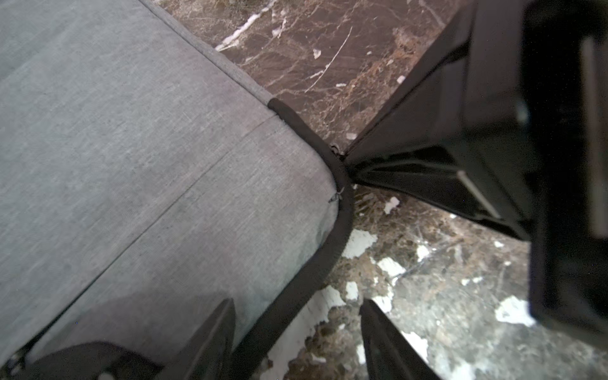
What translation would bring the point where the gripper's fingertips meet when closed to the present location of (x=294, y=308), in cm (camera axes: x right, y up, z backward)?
(-0.2, -0.2, -0.4)

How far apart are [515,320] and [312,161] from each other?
13.5 cm

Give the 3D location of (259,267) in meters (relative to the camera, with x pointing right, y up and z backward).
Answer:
(-0.018, -0.035, -0.102)

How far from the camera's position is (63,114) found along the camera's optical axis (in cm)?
11.6

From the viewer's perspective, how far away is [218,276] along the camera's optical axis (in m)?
0.099

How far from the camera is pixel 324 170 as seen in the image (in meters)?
0.117

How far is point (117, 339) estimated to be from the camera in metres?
0.092

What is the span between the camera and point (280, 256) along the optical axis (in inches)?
4.08

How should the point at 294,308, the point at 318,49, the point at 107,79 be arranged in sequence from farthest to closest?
the point at 318,49 → the point at 107,79 → the point at 294,308

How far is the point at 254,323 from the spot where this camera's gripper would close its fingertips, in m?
0.021

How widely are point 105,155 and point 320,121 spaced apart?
0.126m

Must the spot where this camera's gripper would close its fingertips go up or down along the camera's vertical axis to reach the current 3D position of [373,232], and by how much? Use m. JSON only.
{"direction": "up", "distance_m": 0.026}

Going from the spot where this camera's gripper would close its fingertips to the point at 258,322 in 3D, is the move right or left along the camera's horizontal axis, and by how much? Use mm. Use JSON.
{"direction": "left", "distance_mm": 18}

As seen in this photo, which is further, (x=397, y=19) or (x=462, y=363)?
(x=397, y=19)

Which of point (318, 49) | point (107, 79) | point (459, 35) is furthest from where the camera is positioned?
point (318, 49)

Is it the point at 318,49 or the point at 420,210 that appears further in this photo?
the point at 318,49

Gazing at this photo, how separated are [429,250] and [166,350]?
14.2cm

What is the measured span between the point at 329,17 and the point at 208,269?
0.633 ft

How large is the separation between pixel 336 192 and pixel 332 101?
7.3 cm

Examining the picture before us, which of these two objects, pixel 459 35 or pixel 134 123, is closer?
pixel 459 35

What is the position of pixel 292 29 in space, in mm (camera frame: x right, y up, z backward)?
(-4, 121, -173)

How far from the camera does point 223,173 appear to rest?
0.111 meters

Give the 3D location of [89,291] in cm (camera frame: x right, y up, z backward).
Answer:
(-9.3, -4.3, -9.6)

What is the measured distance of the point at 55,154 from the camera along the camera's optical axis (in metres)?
0.111

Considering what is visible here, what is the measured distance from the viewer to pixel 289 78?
16.1cm

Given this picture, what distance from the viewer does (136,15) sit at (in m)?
0.136
